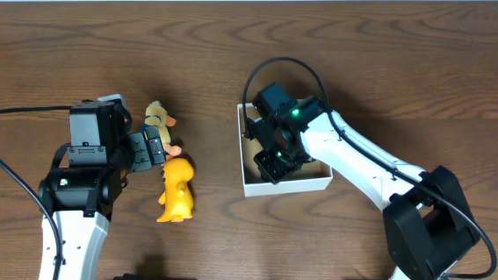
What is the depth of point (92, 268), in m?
0.472
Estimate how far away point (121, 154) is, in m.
0.603
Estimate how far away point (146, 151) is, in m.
0.656
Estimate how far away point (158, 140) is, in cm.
67.3
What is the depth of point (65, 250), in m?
0.444
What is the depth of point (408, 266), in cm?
48.6
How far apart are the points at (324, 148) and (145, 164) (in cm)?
29.5
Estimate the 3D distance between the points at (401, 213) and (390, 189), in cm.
3.7
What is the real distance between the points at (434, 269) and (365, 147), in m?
0.164
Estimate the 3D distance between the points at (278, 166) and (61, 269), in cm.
42.0
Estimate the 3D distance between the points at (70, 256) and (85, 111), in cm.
18.3
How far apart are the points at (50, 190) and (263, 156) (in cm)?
38.9
